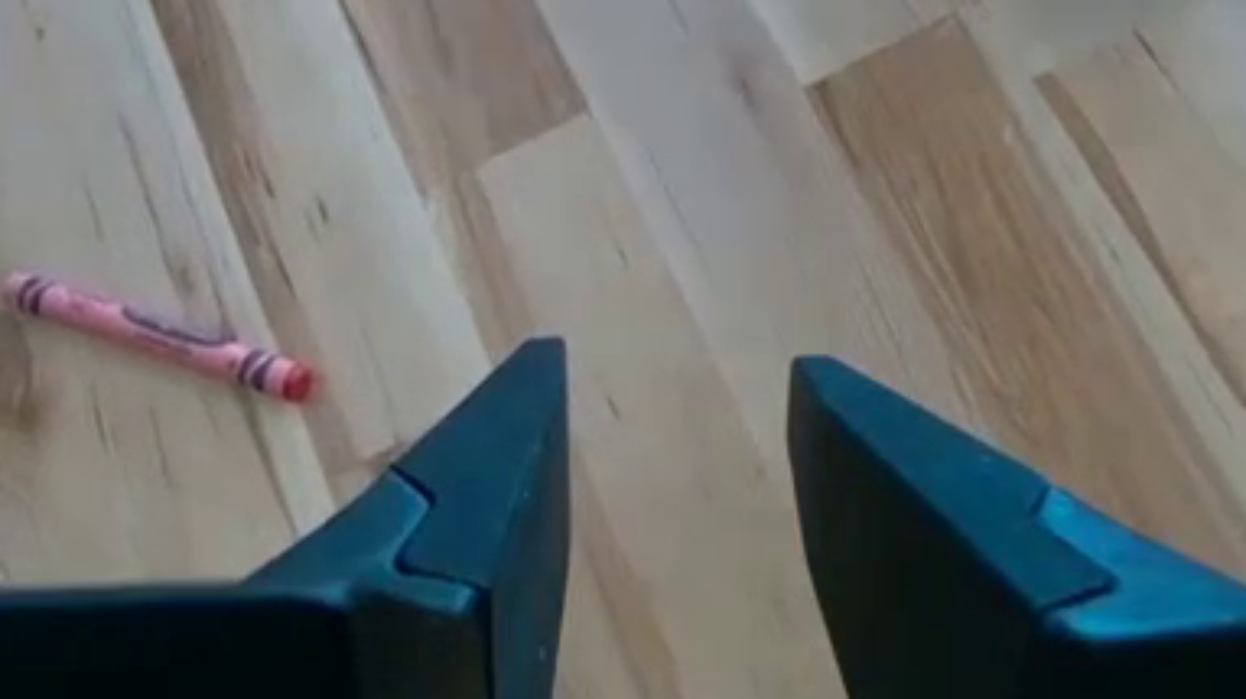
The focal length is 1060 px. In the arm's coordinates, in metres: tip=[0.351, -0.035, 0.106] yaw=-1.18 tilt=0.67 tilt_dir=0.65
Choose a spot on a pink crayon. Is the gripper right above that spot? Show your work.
Pink crayon: at (47, 297)
Where the gripper would land: (765, 457)
Offset right in the picture ≈ -0.165 m
Offset up in the picture ≈ 0.036 m
Picture right, in the arm's axes = (cos(yaw), sin(yaw)) = (cos(-1.18), sin(-1.18)) = (0.381, -0.925)
Picture up, in the arm's axes = (-sin(yaw), cos(yaw)) = (0.925, 0.381)
Move = offset right × picture right + offset up × picture up = -0.165 × (0.381, -0.925) + 0.036 × (0.925, 0.381) = (-0.030, 0.166) m
New position = tip + move = (0.351, -0.035) + (-0.030, 0.166) = (0.321, 0.131) m
Distance to move = √((-0.030)² + 0.166²) = 0.169 m
Lined up (within 0.02 m)? 0.169 ≥ 0.02, so no
